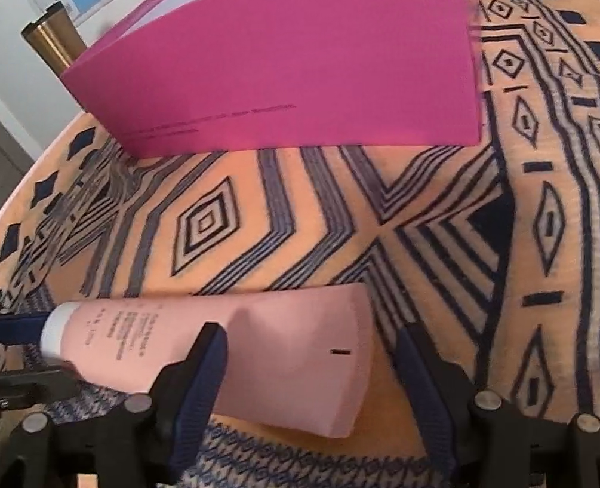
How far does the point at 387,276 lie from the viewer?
14.0 centimetres

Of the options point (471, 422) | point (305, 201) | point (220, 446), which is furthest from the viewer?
point (305, 201)

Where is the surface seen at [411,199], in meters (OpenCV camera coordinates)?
(0.050, -0.020, 0.159)

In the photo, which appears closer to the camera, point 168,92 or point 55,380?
point 55,380

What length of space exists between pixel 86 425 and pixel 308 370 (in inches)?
2.90

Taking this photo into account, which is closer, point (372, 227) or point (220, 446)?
point (220, 446)

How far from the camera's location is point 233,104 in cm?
20.0

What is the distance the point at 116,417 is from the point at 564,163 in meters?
0.188

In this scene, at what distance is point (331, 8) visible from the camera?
0.128 metres

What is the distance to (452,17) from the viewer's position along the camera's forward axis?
0.111 m

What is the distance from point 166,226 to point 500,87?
0.220 metres

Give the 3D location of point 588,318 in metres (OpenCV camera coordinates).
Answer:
(0.098, 0.026, 0.095)

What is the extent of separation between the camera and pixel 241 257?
179 millimetres

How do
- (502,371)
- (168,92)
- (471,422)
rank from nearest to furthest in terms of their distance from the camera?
1. (471,422)
2. (502,371)
3. (168,92)

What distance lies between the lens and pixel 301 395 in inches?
4.56

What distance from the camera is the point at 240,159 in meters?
0.231

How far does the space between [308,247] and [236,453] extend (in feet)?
0.306

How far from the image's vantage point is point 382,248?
0.487 ft

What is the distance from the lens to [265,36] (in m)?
0.151

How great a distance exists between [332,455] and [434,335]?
0.175 ft

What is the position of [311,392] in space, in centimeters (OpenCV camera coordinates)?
(0.4, 5.0, 11.6)

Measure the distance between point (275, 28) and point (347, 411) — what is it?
158 mm

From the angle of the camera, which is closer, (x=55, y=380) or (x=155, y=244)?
(x=55, y=380)
